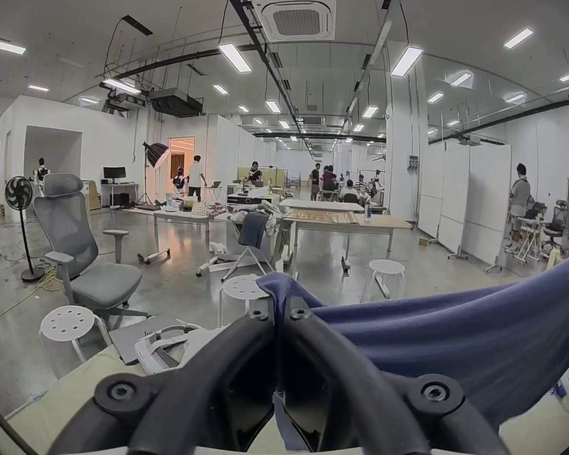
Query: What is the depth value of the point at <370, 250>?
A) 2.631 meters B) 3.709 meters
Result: B
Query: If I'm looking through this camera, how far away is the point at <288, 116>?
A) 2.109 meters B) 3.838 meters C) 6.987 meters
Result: C
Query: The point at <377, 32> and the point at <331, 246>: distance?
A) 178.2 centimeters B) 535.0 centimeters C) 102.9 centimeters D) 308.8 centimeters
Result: B
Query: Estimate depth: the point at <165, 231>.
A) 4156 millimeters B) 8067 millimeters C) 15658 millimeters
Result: A
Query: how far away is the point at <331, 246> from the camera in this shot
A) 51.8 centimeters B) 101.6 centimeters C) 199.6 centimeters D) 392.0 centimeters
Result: D
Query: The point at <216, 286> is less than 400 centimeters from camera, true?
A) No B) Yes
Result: B
